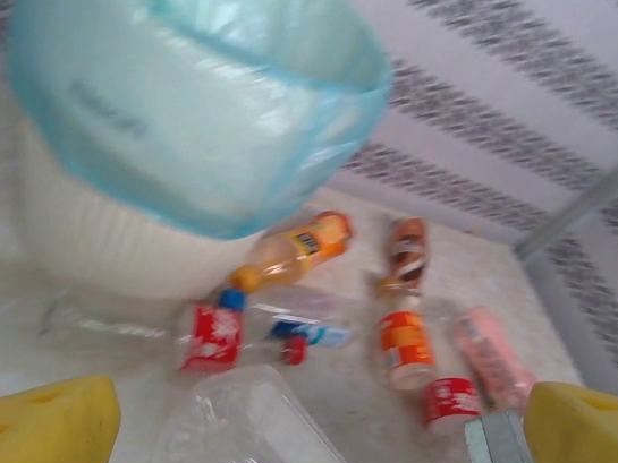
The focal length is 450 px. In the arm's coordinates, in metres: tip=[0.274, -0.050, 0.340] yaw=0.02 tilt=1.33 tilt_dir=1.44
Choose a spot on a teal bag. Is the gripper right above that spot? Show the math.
Teal bag: pixel (191, 110)
Going straight down, the gripper lands: below the image
Error right in the image ≈ -0.049 m
Error up in the image ≈ 0.180 m
Image right, in the arm's axes = (cos(yaw), sin(yaw)) = (cos(0.02), sin(0.02)) = (1.000, 0.020)
Image up, in the arm's axes = (-sin(yaw), cos(yaw)) = (-0.020, 1.000)
Move = error right · image right + error up · image up = -0.049 · (1.000, 0.020) + 0.180 · (-0.020, 1.000) = (-0.053, 0.179) m
New position = tip + move = (0.274, -0.050) + (-0.053, 0.179) = (0.221, 0.129) m
Distance to move = √((-0.053)² + 0.179²) = 0.187 m
Lined up (within 0.02 m)? 0.187 ≥ 0.02, so no
